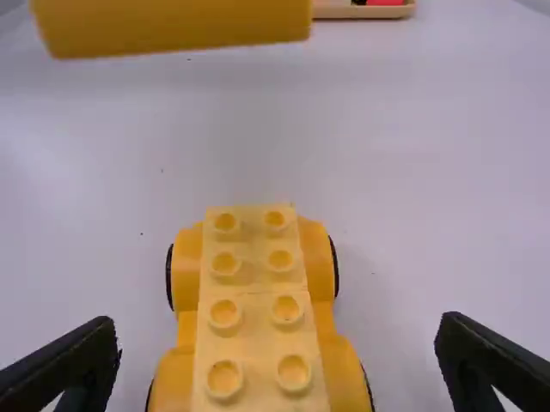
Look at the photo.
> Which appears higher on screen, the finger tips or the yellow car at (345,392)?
the finger tips
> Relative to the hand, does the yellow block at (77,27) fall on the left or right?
left
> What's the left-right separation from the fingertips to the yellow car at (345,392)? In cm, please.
right 1.7 cm
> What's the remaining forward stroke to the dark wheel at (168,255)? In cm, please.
3.3 cm
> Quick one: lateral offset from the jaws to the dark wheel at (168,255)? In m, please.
left 0.040 m
